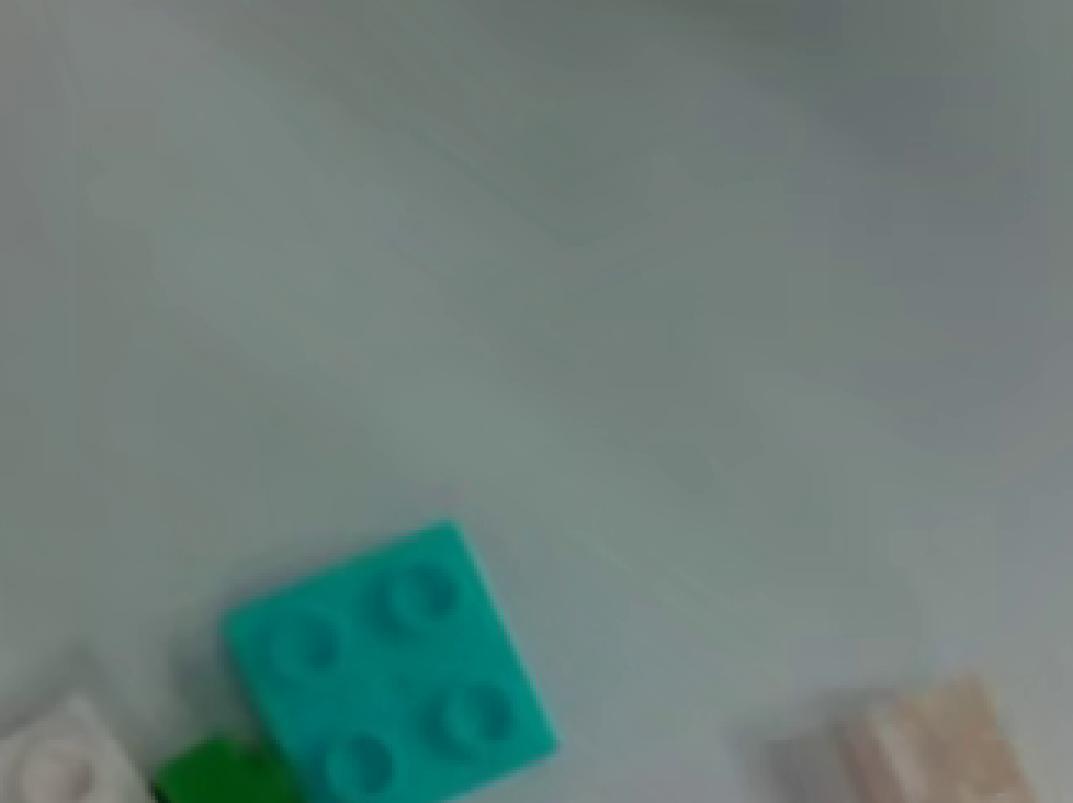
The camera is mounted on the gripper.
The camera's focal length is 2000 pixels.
**Question:** What's the depth of the teal block at x=383, y=676 in this frame in cm? A rough figure will do.
**Answer:** approx. 23 cm

**Question:** Depth reading at the beige block at x=939, y=771 in cm? A rough figure will do.
**Answer:** approx. 24 cm

**Question:** How wide is the teal block at x=383, y=676, so I know how far to open the claw in cm? A rough figure will do.
**Answer:** approx. 3 cm

**Question:** Can you tell how far the white block at x=70, y=791 is from the camera in cm? A rough figure will do.
**Answer:** approx. 23 cm

